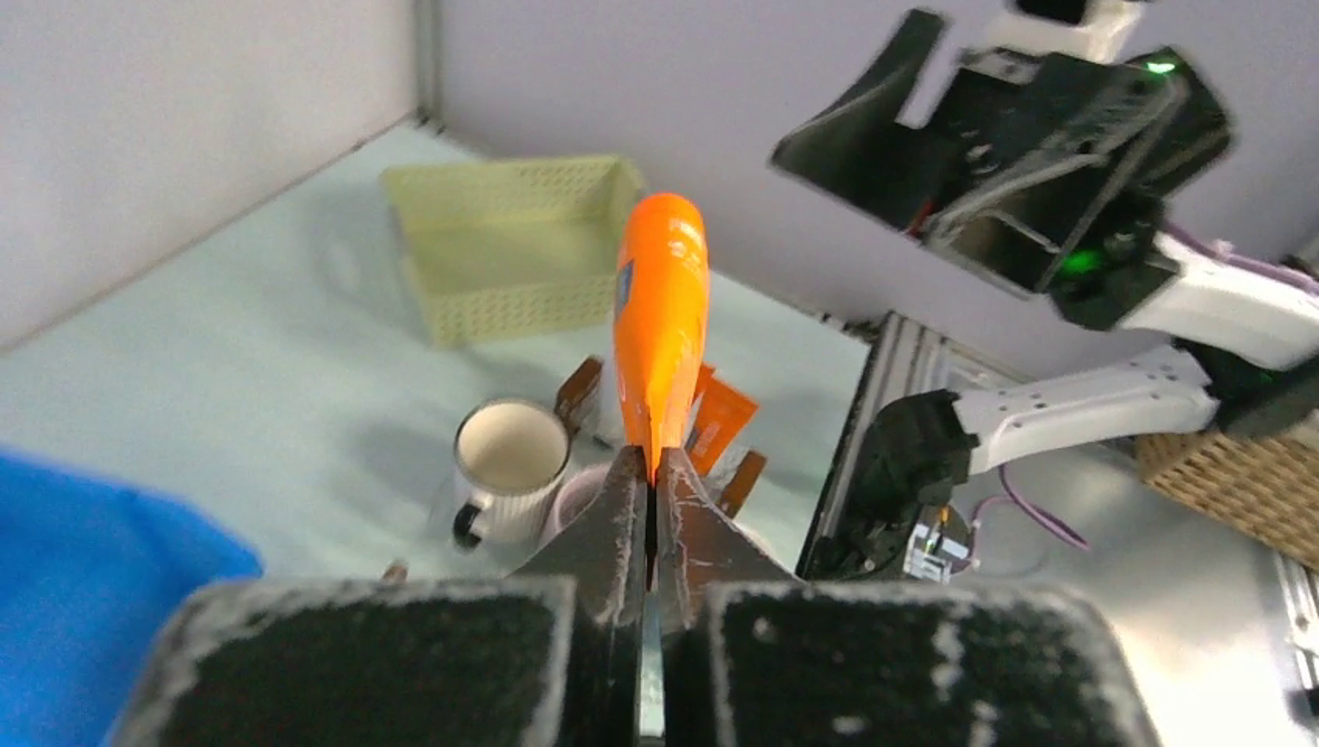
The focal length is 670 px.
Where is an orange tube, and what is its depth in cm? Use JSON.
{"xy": [661, 302], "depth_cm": 15.9}
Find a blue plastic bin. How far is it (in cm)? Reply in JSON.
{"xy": [112, 551], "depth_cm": 48.6}
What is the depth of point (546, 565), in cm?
8.0
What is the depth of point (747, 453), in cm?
59.6
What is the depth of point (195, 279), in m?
0.681
